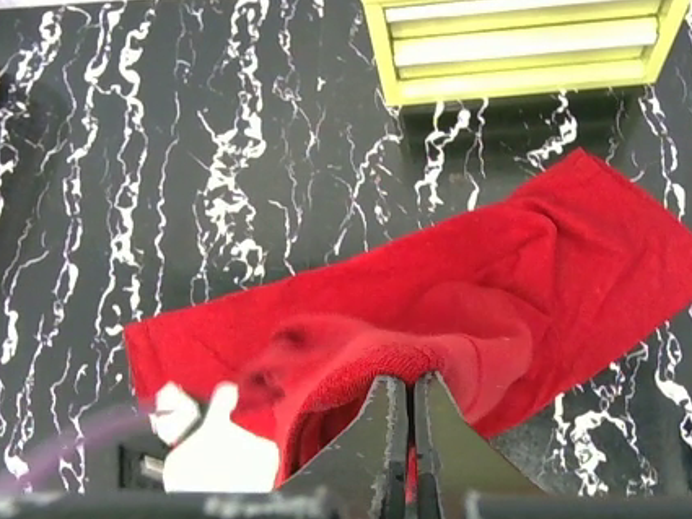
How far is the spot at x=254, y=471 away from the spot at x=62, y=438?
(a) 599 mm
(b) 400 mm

(b)

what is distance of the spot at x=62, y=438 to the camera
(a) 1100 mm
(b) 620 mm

(b)

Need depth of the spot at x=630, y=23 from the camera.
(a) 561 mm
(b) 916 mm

(a)

